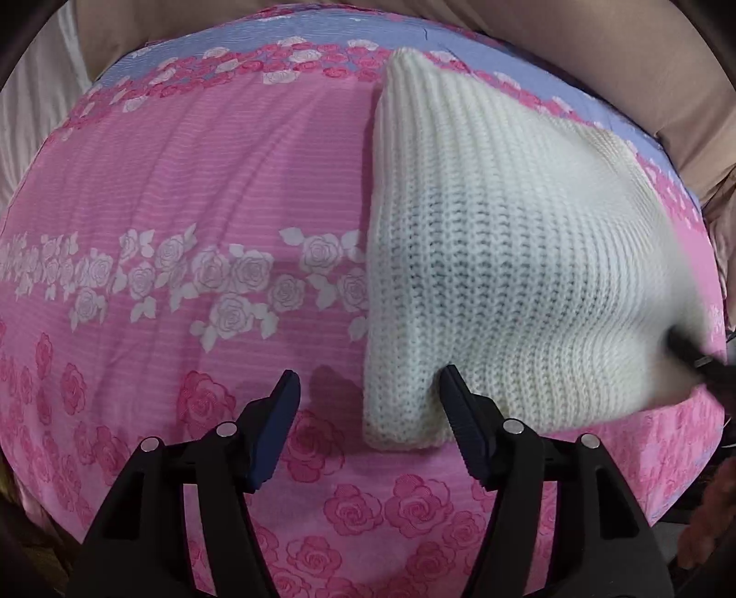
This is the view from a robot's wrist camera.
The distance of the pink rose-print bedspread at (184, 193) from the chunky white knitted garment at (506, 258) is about 8 inches.
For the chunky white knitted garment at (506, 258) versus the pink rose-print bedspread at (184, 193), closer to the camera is the chunky white knitted garment.
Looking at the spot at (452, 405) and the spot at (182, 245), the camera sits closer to the spot at (452, 405).
